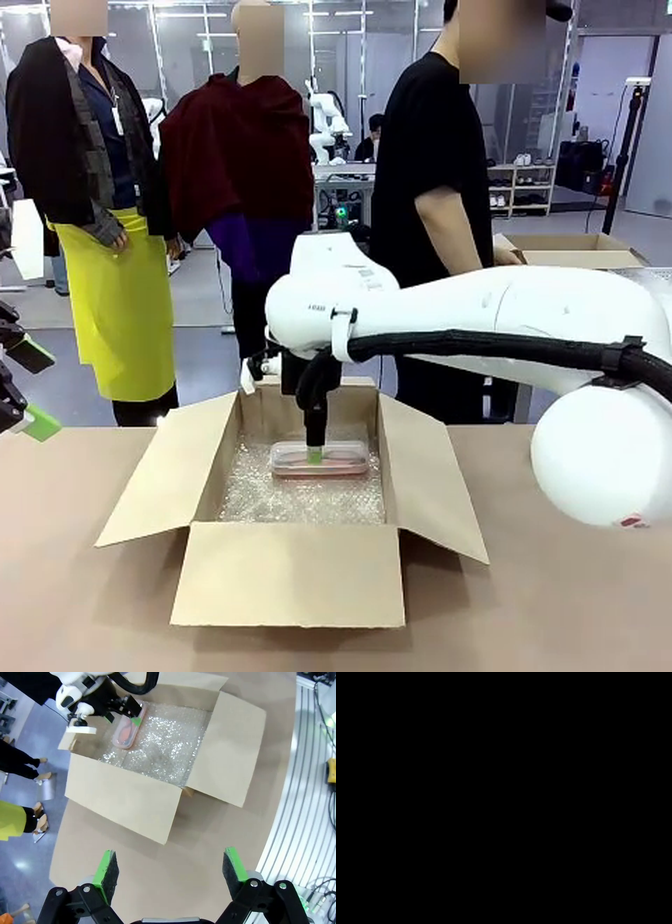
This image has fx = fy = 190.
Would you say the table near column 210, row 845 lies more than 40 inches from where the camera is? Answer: No.
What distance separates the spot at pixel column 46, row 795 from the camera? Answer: 73.4 inches.
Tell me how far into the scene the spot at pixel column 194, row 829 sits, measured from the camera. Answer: 17.9 inches.
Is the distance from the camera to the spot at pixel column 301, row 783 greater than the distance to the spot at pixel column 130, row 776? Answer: Yes.
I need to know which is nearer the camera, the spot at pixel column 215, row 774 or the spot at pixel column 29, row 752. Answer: The spot at pixel column 215, row 774.
